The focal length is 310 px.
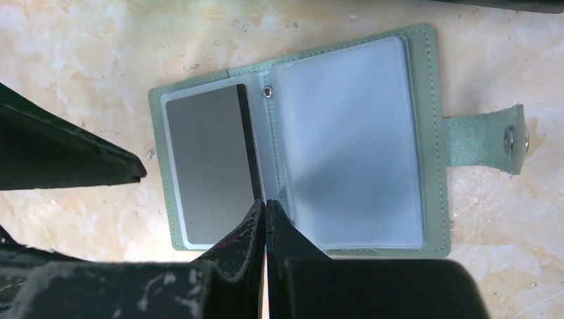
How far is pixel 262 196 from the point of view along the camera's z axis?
172 millimetres

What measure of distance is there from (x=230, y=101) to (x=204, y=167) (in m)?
0.043

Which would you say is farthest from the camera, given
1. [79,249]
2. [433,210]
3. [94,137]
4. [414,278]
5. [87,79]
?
[79,249]

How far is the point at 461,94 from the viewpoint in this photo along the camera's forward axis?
13.2 cm

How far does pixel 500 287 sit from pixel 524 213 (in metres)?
0.036

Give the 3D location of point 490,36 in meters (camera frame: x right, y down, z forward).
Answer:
(0.085, -0.050, 0.125)

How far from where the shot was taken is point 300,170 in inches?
6.36

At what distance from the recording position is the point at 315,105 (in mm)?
155

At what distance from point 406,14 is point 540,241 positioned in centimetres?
11.3

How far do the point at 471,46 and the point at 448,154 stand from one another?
0.046m

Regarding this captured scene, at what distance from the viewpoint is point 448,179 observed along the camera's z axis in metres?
0.138

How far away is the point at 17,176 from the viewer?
0.121 meters

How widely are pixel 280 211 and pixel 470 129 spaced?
8.9 centimetres

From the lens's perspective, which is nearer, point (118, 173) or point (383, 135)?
point (118, 173)

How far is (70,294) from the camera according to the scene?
0.031m

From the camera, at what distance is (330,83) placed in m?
0.150

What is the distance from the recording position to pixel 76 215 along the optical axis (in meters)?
0.237

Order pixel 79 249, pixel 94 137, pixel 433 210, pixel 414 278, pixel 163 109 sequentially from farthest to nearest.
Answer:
pixel 79 249 > pixel 163 109 > pixel 433 210 > pixel 94 137 > pixel 414 278

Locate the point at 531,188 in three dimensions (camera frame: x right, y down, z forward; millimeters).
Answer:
(104, 12, 127)

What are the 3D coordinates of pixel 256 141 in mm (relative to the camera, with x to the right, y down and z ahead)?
(-14, -10, 169)

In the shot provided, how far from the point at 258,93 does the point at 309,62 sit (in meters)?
0.032

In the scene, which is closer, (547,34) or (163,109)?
(547,34)

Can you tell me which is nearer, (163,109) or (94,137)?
(94,137)
